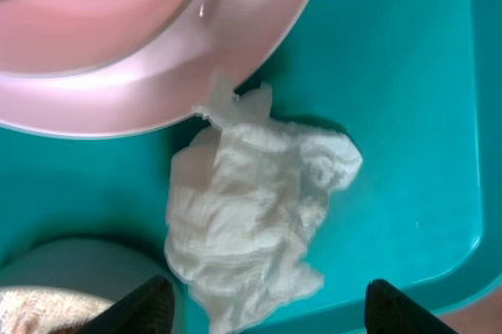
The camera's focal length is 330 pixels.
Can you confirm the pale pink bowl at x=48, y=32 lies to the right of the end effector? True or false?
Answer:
False.
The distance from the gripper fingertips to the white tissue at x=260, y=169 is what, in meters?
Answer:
~0.039 meters.
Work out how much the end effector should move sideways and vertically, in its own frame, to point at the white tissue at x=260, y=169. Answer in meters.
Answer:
Left by 0.003 meters and up by 0.026 meters.
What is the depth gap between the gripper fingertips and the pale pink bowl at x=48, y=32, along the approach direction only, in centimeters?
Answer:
~5.4 centimeters.
